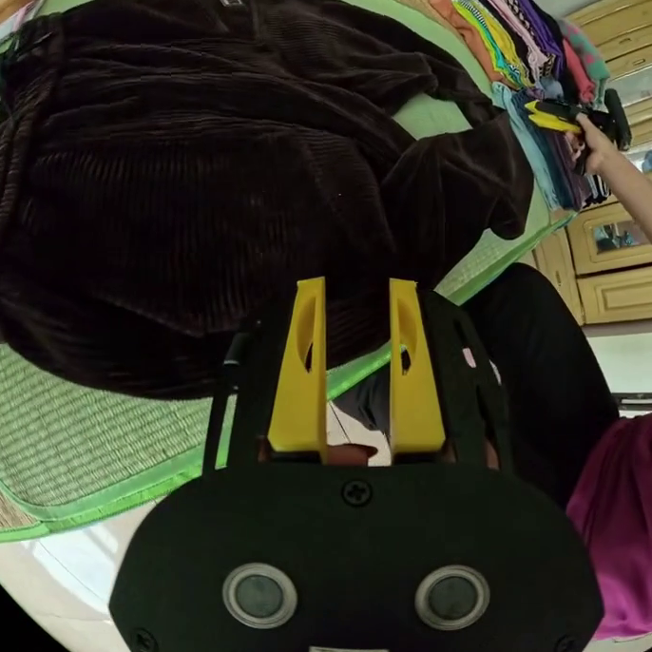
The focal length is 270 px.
Q1. The surface at (269, 77) is how far from the camera? Don't use digits.
A1. two hundred ten millimetres

Q2. For the log: distance between the surface at (468, 99) and the surface at (269, 77)? Don't use digits.
A2. five hundred fifty millimetres

Q3. What distance separates the surface at (586, 286) from the surface at (245, 106)? Don't use digits.
A3. two thousand three hundred sixty-two millimetres

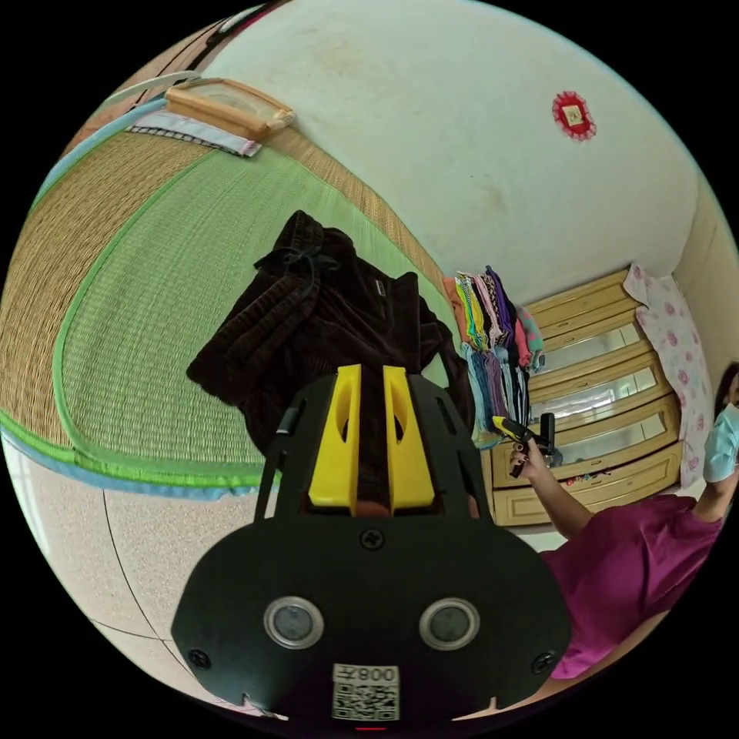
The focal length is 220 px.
Q4. The surface at (403, 245) is how far from the camera? Don't use digits.
A4. nine hundred eighty-three millimetres

Q5. For the log: distance between the surface at (210, 274) and the surface at (326, 199)? Don't use digits.
A5. five hundred thirty-four millimetres

Q6. What distance separates the surface at (506, 525) from the surface at (476, 312)? Don't use digits.
A6. two thousand one hundred fifty-seven millimetres

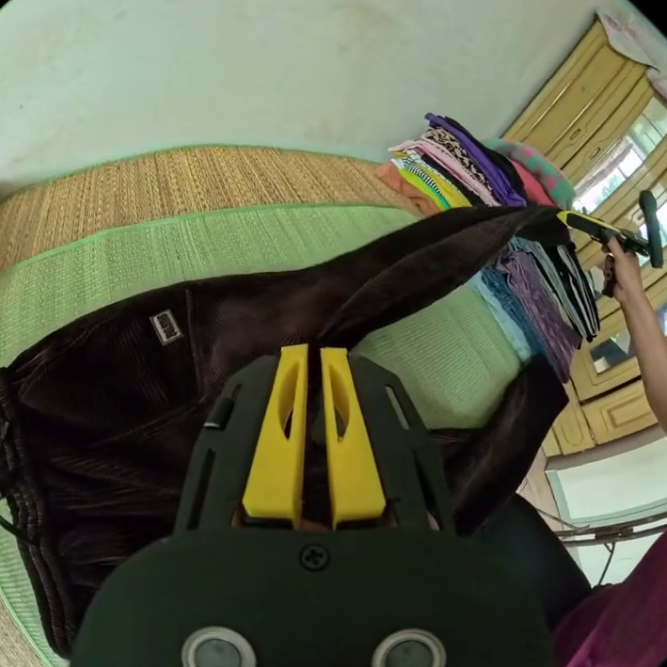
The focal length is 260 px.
Q7. The surface at (92, 341) is how far from the camera? Don't use digits.
A7. three hundred twenty-seven millimetres

Q8. For the log: distance between the surface at (129, 309) and the surface at (158, 331)? Don't use digits.
A8. seventy-three millimetres

Q9. What distance separates the surface at (471, 357) from the surface at (124, 204)? Don't use digits.
A9. one thousand two millimetres

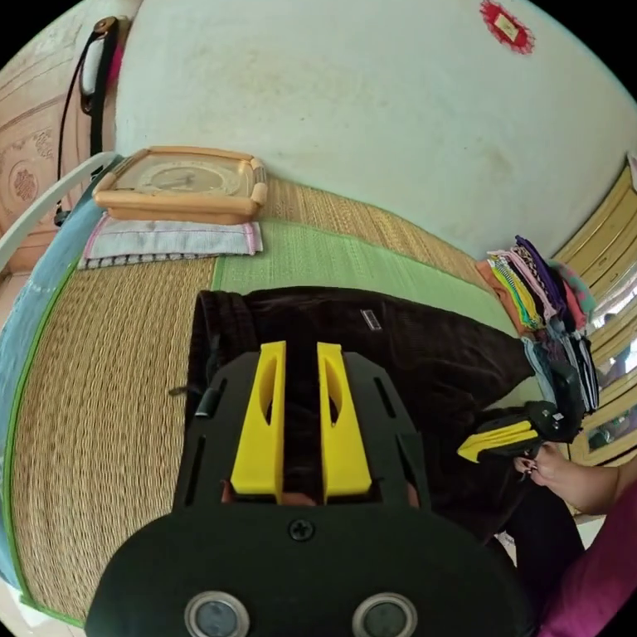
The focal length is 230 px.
Q10. The surface at (121, 447) is how far from the camera? Don't use digits.
A10. two hundred twenty-seven millimetres

Q11. For the log: distance between the surface at (174, 221) and the surface at (121, 447)? Don't use digits.
A11. five hundred twelve millimetres

Q12. What distance separates the surface at (392, 230) from the surface at (192, 221)? Don't use digits.
A12. seven hundred ninety-eight millimetres

